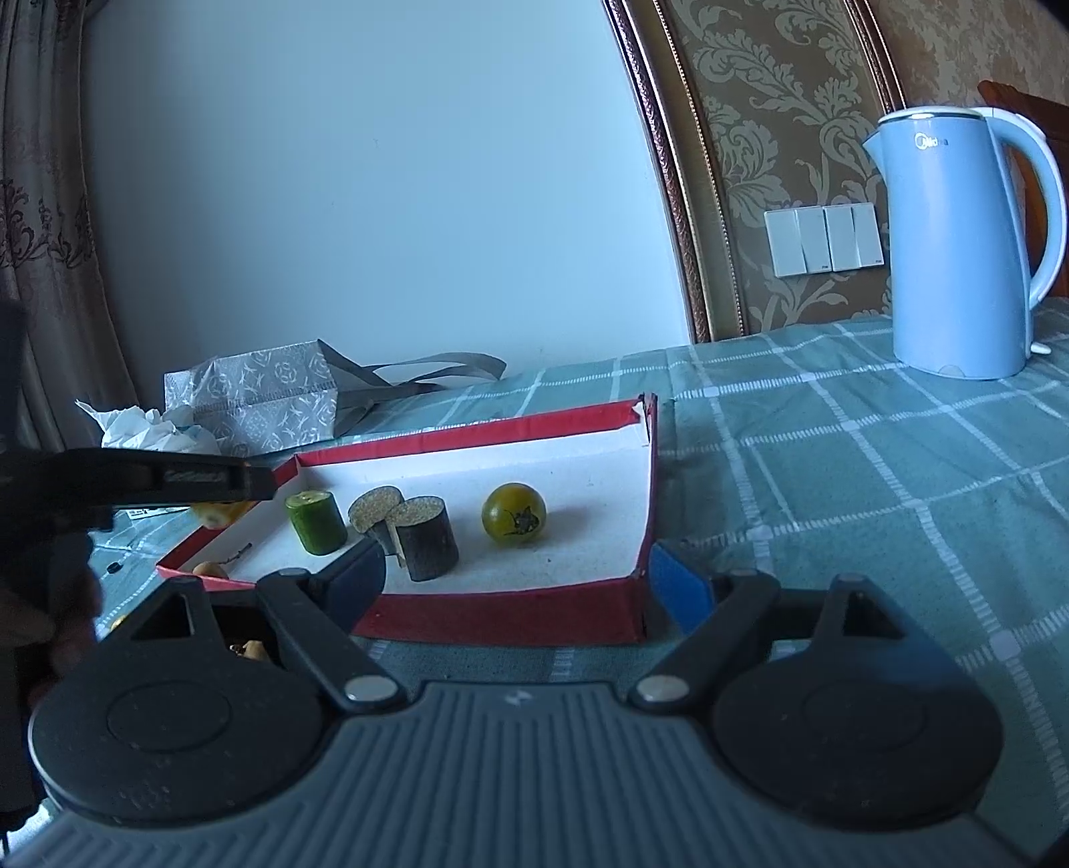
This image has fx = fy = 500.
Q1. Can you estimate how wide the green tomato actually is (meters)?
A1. 0.034

